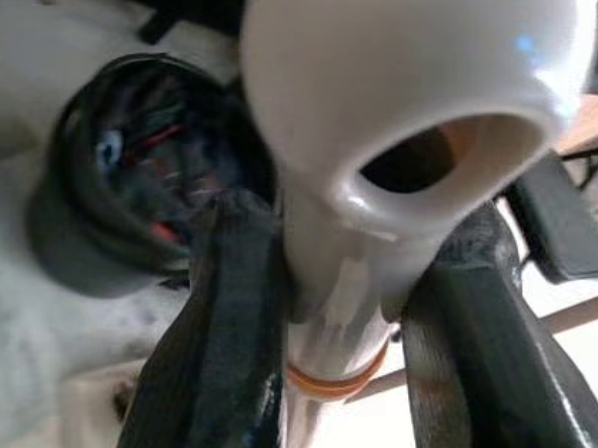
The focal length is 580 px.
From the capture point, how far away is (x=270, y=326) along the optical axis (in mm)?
71

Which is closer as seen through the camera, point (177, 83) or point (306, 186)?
point (306, 186)

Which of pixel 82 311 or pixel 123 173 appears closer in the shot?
pixel 123 173

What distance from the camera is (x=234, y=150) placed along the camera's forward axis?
79.5 cm

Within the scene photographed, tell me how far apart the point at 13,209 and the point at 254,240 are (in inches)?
33.69

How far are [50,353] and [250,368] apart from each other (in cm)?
81.8

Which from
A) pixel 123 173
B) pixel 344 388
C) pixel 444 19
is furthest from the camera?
pixel 123 173

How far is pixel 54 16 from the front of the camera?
981 mm

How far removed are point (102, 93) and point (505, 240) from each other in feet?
2.11

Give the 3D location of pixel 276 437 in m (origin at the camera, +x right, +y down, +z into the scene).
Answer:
(-0.002, 0.023, 0.063)

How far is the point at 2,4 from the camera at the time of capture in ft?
3.01

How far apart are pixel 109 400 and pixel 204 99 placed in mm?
442

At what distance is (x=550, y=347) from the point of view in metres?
0.07

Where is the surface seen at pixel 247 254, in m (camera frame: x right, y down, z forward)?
(-0.007, 0.004, 0.082)

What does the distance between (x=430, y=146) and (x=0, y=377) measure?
800 mm

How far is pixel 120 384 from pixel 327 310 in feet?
2.71

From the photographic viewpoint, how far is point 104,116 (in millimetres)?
646

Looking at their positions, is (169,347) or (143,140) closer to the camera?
(169,347)

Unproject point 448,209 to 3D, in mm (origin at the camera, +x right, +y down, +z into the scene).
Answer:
(16, -2, 63)

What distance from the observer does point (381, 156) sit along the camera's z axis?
64mm

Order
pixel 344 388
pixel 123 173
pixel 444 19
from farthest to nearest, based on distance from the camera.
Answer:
pixel 123 173, pixel 344 388, pixel 444 19

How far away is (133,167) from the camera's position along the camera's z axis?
0.66 meters

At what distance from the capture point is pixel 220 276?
7.7 cm
